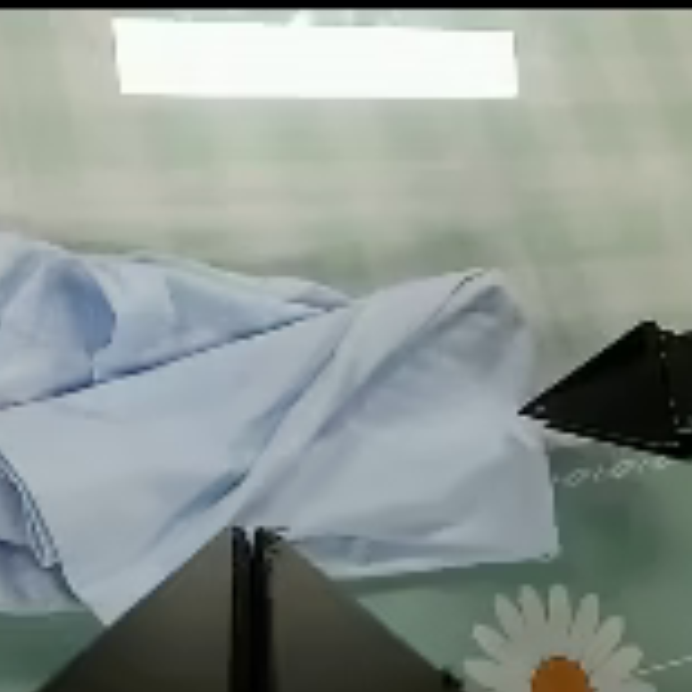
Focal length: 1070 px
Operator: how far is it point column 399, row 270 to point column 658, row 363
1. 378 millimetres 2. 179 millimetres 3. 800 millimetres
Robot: 2. 179 millimetres
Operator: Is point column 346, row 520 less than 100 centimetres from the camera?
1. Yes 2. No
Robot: 1. Yes
